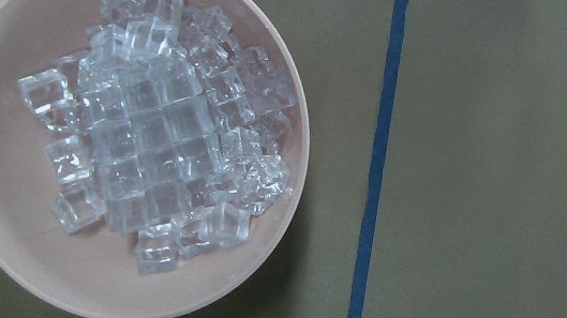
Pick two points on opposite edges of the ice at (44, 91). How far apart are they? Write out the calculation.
Actual size ~ 2.3 cm
Opposite edges: (38, 73), (51, 107)
Size in pixels = sqrt((51 - 38)**2 + (107 - 73)**2) = 36 px
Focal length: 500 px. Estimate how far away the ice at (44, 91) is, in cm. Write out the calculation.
Depth = focal length * actual size / size in pixels = 500 * 2.3 / 36 = 31.9 cm
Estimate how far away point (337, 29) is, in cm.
35.4
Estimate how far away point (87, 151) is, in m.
0.32
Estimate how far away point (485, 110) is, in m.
0.35
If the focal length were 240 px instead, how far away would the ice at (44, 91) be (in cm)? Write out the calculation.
Depth = focal length * actual size / size in pixels = 240 * 2.3 / 36 = 15.3 cm
